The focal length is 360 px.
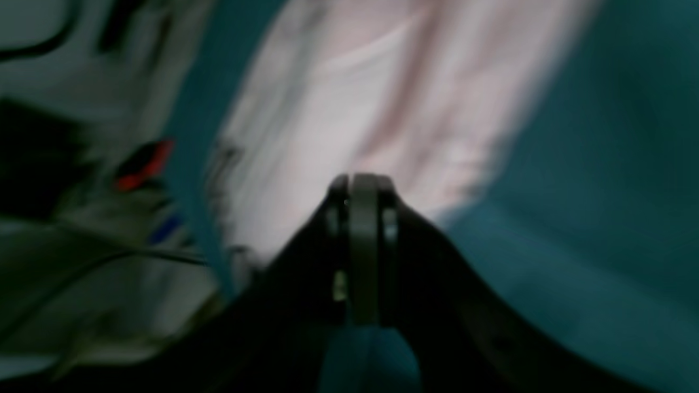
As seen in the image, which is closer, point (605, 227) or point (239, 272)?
point (605, 227)

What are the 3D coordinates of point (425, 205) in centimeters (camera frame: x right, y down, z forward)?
(3.8, 0.5, 17.6)

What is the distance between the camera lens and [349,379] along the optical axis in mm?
180

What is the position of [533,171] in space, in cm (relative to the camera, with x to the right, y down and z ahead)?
(7.7, -1.0, 14.6)

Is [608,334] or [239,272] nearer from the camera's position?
[608,334]

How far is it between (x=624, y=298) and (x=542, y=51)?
0.107 meters

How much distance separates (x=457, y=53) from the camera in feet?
0.603

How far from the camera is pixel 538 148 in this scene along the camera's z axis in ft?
0.482

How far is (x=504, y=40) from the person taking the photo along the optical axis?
0.553 ft

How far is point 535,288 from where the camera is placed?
0.445 ft

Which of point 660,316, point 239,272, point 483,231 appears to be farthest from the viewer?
point 239,272

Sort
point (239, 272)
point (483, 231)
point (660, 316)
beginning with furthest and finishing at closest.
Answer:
point (239, 272) → point (483, 231) → point (660, 316)

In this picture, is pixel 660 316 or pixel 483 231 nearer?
pixel 660 316

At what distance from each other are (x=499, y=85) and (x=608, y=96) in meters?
0.045

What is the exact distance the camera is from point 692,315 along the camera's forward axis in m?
0.104

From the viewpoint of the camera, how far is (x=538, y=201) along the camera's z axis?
0.142 meters

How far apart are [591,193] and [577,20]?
77mm

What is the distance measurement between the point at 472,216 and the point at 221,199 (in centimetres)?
23.2

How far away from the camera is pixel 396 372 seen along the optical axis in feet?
0.540

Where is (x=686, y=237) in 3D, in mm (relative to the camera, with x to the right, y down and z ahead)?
(110, 13, 109)

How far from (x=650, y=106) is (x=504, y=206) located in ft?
0.204

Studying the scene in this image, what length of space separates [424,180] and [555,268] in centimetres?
7.3

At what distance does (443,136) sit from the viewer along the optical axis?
0.178 metres
